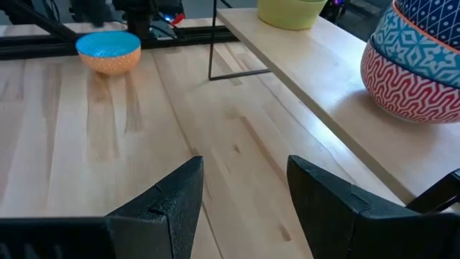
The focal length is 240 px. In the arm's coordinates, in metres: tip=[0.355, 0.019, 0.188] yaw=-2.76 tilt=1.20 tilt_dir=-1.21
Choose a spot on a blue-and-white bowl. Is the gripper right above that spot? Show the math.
Blue-and-white bowl: pixel (430, 58)
Where the gripper would land: below the image
Gap right in the image ≈ 0.137 m
Gap up in the image ≈ 0.094 m
Image right, in the arm's axes = (cos(yaw), sin(yaw)) = (cos(-2.76), sin(-2.76)) = (-0.928, -0.372)
Image up, in the arm's axes = (-sin(yaw), cos(yaw)) = (0.372, -0.928)
Move = gap right · image right + gap up · image up = 0.137 · (-0.928, -0.372) + 0.094 · (0.372, -0.928) = (-0.092, -0.138) m
New position = tip + move = (0.355, 0.019) + (-0.092, -0.138) = (0.263, -0.119) m
Distance to move = √((-0.092)² + (-0.138)²) = 0.166 m
Lined up (within 0.02 m)? 0.166 ≥ 0.02, so no
